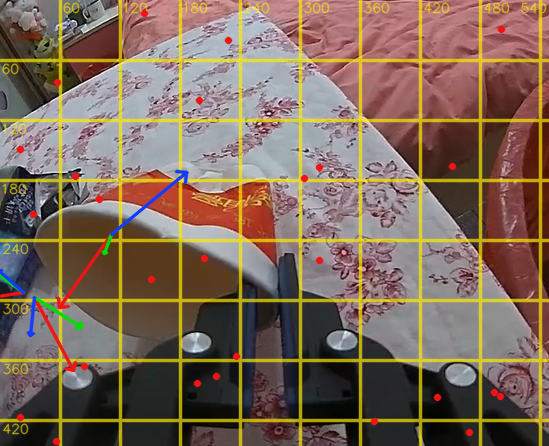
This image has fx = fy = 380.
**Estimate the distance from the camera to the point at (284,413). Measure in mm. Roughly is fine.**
131 millimeters or so.

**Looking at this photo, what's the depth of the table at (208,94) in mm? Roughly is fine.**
I'd say 283 millimeters.

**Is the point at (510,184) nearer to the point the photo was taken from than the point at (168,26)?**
yes

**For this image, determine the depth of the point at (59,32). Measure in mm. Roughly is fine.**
Somewhere near 1696 millimeters.

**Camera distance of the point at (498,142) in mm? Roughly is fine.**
The depth is 592 millimeters.

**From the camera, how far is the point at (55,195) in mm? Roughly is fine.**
Around 215 millimeters.

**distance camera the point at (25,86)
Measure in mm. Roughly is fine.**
That's 1959 millimeters.

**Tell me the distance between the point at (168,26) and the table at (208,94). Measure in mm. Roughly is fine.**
About 1126 millimeters apart.

